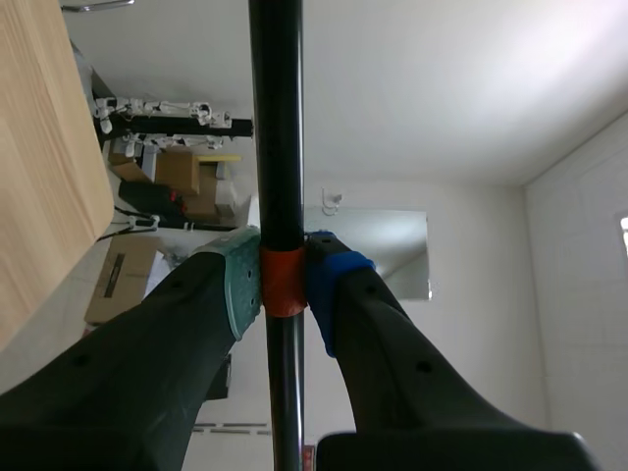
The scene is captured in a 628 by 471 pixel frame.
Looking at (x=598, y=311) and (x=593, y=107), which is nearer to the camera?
(x=593, y=107)

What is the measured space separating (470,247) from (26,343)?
237.3 centimetres

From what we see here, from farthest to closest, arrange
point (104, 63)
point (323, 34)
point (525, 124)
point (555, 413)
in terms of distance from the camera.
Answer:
1. point (555, 413)
2. point (525, 124)
3. point (104, 63)
4. point (323, 34)

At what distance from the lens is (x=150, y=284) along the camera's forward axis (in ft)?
6.447

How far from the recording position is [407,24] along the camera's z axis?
136.3cm

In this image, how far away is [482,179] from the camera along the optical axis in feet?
8.129

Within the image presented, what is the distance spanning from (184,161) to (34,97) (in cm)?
186.6

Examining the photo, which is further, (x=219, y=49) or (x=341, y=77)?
(x=341, y=77)

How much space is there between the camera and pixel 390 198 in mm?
2591

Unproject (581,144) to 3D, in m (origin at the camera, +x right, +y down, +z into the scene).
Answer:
(1.378, -0.469, 2.001)

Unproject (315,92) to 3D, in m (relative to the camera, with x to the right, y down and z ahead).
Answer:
(-0.022, -0.652, 1.776)

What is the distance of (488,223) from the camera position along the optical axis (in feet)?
8.330

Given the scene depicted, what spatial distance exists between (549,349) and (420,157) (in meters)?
1.372

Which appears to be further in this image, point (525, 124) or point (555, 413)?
point (555, 413)

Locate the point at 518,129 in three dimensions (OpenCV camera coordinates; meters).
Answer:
(0.996, -0.526, 1.913)

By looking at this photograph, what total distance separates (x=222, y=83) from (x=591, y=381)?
90.40 inches

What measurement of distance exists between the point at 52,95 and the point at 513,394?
2613mm

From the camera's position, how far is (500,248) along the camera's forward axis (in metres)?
2.497

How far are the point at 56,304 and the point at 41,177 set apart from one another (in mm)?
1445

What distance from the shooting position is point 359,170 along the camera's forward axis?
2.491 metres

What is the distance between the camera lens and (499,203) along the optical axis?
8.435 feet

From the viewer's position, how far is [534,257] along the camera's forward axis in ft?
7.964

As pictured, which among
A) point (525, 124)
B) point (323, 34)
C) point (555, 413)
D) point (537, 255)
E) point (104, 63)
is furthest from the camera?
point (537, 255)
